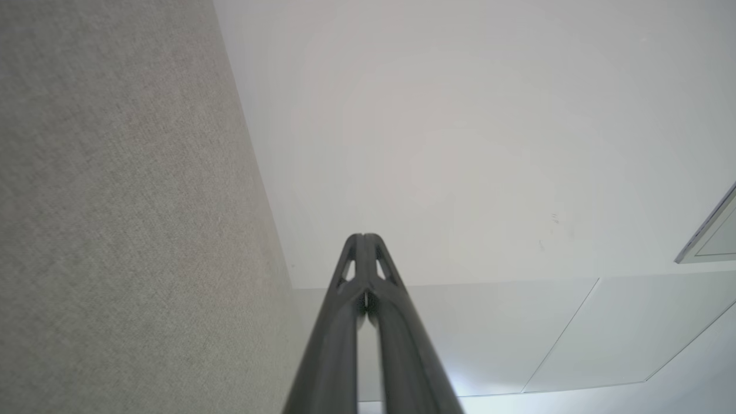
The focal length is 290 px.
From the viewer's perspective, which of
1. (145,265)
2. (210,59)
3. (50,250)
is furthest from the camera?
(210,59)

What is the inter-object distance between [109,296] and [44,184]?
0.071 m

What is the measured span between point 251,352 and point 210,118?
28.1 centimetres

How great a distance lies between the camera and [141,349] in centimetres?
18.6

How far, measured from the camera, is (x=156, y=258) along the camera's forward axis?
0.198m

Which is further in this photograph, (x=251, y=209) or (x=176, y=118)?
(x=251, y=209)

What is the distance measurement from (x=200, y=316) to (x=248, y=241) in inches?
5.12

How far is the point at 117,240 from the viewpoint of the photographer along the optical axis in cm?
16.8

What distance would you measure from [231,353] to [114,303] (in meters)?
0.176

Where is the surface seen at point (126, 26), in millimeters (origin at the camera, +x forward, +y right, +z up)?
(176, -158, 118)

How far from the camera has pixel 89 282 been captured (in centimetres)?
14.9

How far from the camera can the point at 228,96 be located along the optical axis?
332 mm

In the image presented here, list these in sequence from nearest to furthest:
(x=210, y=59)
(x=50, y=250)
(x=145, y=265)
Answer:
1. (x=50, y=250)
2. (x=145, y=265)
3. (x=210, y=59)

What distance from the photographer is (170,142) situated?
0.717ft

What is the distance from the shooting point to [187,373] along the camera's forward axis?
0.233 metres

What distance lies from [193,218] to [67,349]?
0.408ft

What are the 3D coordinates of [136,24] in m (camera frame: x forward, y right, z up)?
(0.185, -0.159, 0.125)

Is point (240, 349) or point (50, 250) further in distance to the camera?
point (240, 349)

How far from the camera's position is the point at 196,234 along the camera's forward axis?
0.814 ft

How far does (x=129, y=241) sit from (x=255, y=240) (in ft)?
0.716

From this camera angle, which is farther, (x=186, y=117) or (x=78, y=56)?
(x=186, y=117)

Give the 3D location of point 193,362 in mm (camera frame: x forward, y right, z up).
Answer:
(241, -146, -131)

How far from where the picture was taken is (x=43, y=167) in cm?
12.7
